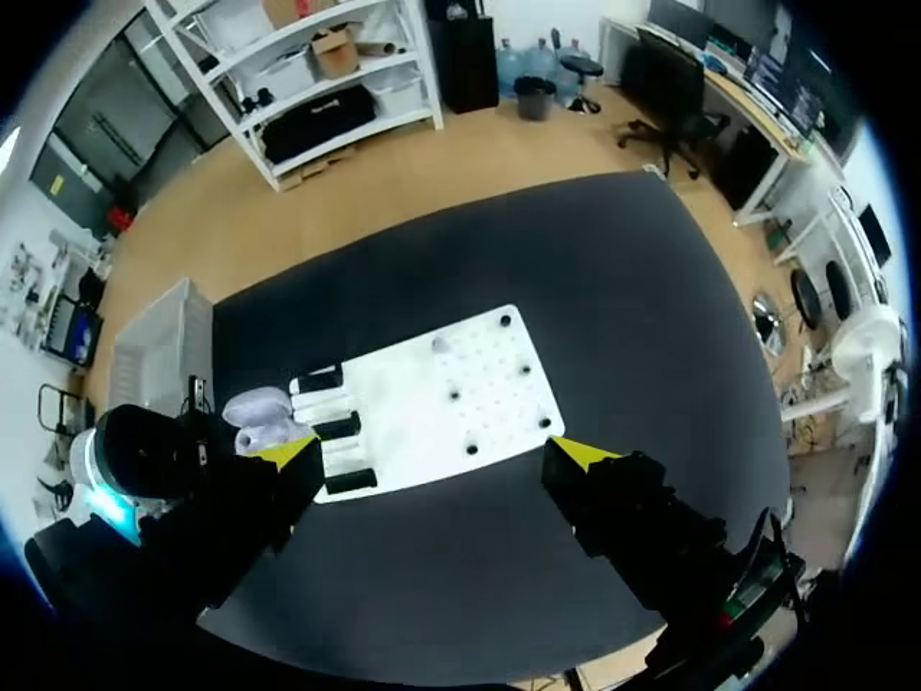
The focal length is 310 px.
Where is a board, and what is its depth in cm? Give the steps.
Position in the image: (475, 382)
Endpoints: (398, 343), (445, 478)
Span in pixels = √((445 − 398)² + (478 − 343)²) = 143 px
Physical span ≈ 16.0 cm
Depth = focal length × physical span / span in pixels = 310 × 16.0 / 143 = 34.7 cm
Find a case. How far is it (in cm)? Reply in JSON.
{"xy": [259, 418], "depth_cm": 15.1}
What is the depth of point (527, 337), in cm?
33.5
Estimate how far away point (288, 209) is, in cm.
156.0
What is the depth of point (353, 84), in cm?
142.7
